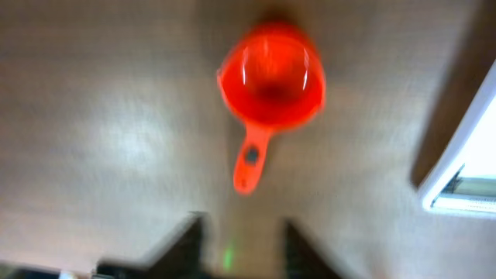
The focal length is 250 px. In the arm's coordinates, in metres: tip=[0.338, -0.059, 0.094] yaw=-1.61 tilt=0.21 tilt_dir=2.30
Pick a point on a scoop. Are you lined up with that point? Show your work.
Scoop: pixel (271, 77)
Spot straight below the gripper: (267, 121)
Error right in the image ≈ -0.001 m
Error up in the image ≈ 0.021 m
Image right, in the arm's axes = (cos(yaw), sin(yaw)) = (cos(-1.61), sin(-1.61)) = (-0.039, -0.999)
Image up, in the arm's axes = (-sin(yaw), cos(yaw)) = (0.999, -0.039)
Move = error right · image right + error up · image up = -0.001 · (-0.039, -0.999) + 0.021 · (0.999, -0.039) = (0.021, 0.000) m
Target = tip + move = (0.338, -0.059) + (0.021, 0.000) = (0.359, -0.059) m
Distance to move = √(0.021² + 0.000²) = 0.021 m
Lined up (within 0.02 m)? 0.021 ≥ 0.02, so no
